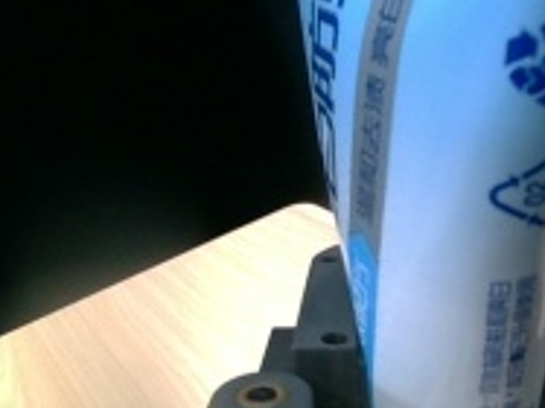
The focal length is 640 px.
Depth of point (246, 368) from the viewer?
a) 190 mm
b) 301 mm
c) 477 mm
c)

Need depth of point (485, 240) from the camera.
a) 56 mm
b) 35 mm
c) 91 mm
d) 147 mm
a)

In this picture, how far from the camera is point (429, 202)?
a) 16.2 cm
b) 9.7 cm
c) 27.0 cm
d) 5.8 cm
d)

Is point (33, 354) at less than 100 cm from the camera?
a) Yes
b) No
a)

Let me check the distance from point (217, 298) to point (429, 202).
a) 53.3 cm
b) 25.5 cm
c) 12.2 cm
a)

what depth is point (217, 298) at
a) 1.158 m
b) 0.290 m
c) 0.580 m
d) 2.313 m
c)

